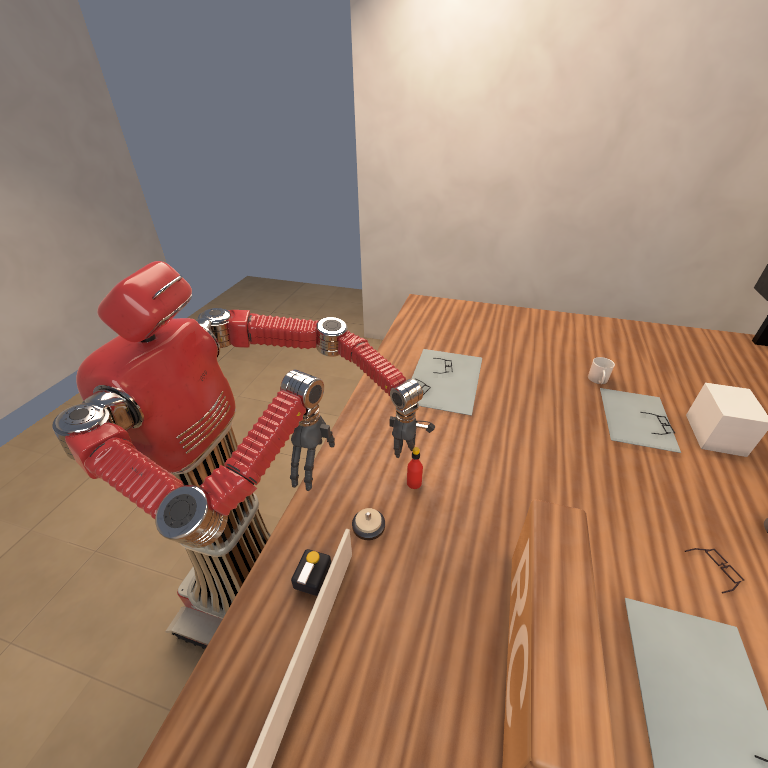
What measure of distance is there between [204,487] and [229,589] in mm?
989

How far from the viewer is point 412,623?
41.06 inches

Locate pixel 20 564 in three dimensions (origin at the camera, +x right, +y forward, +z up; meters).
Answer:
(-1.861, 2.068, -0.924)

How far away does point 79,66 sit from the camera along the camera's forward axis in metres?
3.068

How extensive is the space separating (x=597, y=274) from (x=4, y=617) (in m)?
3.950

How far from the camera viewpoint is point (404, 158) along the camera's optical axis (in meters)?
2.859

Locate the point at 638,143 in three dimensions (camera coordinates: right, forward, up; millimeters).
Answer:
(1540, 2445, 1456)

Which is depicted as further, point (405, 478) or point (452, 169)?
point (452, 169)

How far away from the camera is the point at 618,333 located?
221.0 cm

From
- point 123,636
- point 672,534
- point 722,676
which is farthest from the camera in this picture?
point 123,636

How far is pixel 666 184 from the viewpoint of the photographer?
252.2cm

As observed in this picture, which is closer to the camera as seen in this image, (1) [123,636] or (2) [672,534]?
(2) [672,534]

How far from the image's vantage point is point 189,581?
175.1cm

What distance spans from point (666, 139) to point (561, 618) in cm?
282.9

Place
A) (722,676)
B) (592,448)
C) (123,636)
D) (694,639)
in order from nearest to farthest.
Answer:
1. (722,676)
2. (694,639)
3. (592,448)
4. (123,636)

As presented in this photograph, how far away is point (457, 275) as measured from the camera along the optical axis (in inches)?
127.72

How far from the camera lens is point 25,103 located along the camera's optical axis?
2779 millimetres

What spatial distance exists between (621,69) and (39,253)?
4061mm

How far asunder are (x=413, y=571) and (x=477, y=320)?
1.559 meters

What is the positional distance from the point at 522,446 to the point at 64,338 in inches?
143.70

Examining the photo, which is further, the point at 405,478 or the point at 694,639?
the point at 405,478

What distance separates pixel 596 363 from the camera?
6.150ft

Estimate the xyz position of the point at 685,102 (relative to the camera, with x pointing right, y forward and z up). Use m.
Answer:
(1.703, 2.282, 1.590)
